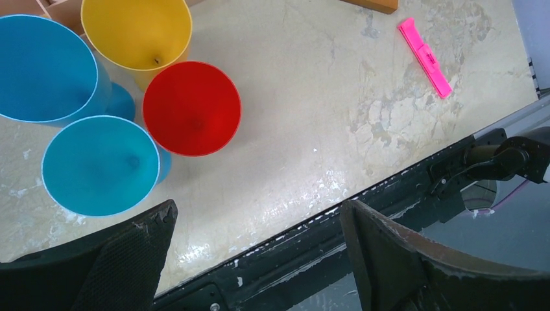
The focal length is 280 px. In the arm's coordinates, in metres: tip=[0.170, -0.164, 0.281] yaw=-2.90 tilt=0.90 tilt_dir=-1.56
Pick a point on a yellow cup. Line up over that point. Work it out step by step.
Yellow cup: at (138, 30)
Spot straight below the gripper: (222, 180)
Error right in the picture ≈ -0.097 m
Error up in the picture ≈ 0.165 m
Picture right, in the arm's axes = (cos(yaw), sin(yaw)) = (cos(-2.90), sin(-2.90)) = (-0.971, -0.239)
Picture up, in the arm's axes = (-sin(yaw), cos(yaw)) = (0.239, -0.971)
Move = error right · picture right + error up · picture up = -0.097 · (-0.971, -0.239) + 0.165 · (0.239, -0.971) = (0.134, -0.137) m
New position = tip + move = (0.170, -0.164) + (0.134, -0.137) = (0.304, -0.301) m
Distance to move = √(0.134² + (-0.137)²) = 0.192 m
Lined up already (within 0.02 m)? 0.192 ≥ 0.02, so no
